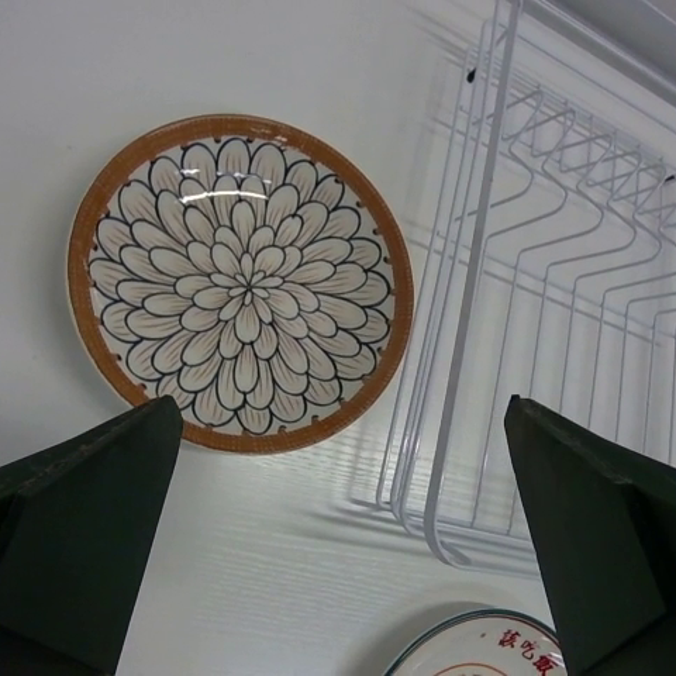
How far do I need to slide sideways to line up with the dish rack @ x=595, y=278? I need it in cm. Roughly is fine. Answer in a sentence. The lateral offset of the dish rack from the gripper fingertips is 21 cm right.
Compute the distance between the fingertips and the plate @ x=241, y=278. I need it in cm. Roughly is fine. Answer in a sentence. The distance from the fingertips to the plate @ x=241, y=278 is 22 cm.
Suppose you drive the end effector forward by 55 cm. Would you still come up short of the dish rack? Nope
